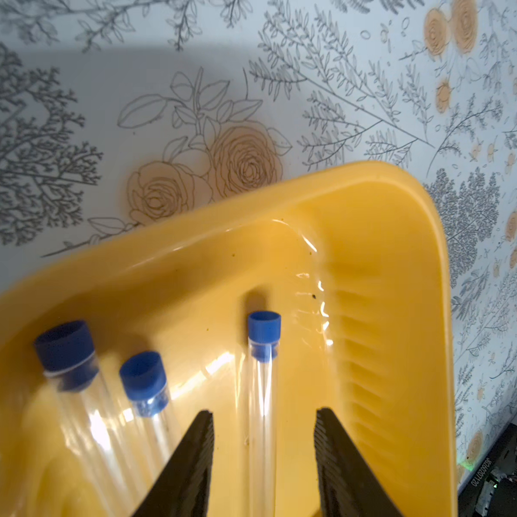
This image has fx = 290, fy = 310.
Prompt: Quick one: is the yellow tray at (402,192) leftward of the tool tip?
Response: No

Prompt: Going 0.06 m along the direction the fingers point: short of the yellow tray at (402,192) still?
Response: No

